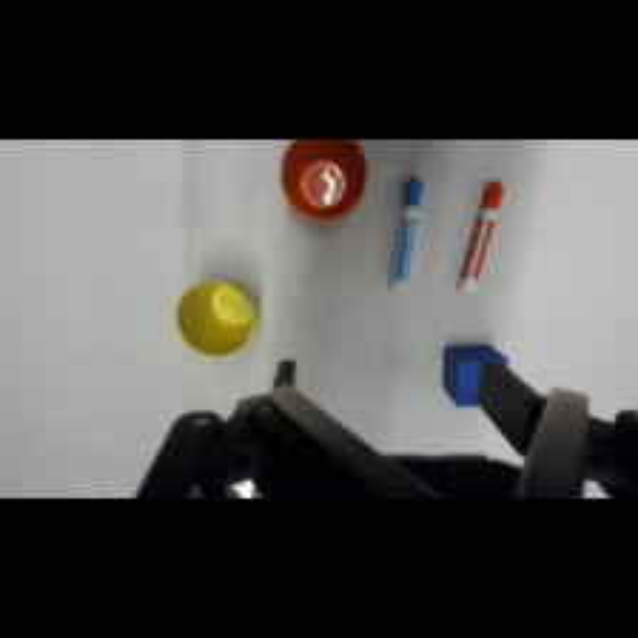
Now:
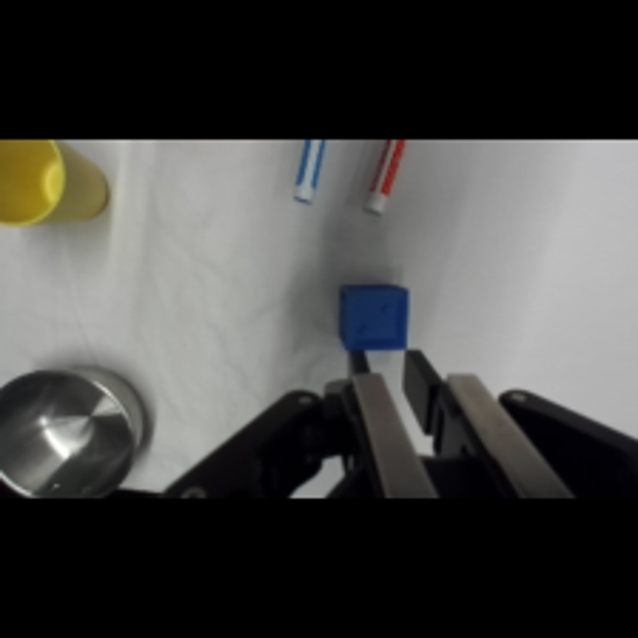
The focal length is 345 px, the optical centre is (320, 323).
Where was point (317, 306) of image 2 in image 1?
[423, 368]
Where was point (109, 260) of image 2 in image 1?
[261, 351]
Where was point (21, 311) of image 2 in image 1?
[201, 394]
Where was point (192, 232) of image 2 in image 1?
[321, 324]
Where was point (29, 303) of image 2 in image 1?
[206, 388]
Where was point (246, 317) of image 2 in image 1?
[367, 382]
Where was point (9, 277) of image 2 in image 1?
[192, 371]
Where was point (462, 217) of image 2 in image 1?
[542, 284]
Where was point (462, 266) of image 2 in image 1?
[545, 323]
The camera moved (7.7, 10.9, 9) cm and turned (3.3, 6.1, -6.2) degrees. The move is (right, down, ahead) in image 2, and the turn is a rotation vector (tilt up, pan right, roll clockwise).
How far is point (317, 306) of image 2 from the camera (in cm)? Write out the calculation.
Same point in image 1: (423, 368)
Lens distortion: small
Corrected for the turn = (423, 368) rotated by (-3.3, -6.1, 6.2) degrees = (379, 396)
Shift in y = 396 - 306 = 90 px
Pixels from centre = 396 - 323 = 73 px
Depth = (focal length × move down - pixels from centre × move ahead) / shift = (345 × 10.9 - 73 × 9) / 90 = (3760.5 - 657) / 90 = 3103.5 / 90 = 34.5 cm
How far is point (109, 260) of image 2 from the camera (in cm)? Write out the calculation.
Same point in image 1: (261, 351)
Lens distortion: small
Corrected for the turn = (261, 351) rotated by (-3.3, -6.1, 6.2) degrees = (218, 363)
Shift in x = 218 - 109 = 109 px
Pixels from centre = 218 - 320 = -102 px
Depth = (focal length × move right - pixels from centre × move ahead) / shift = (345 × 7.7 - (-102) × 9) / 109 = (2656.5 - (-918)) / 109 = 3574.5 / 109 = 32.8 cm
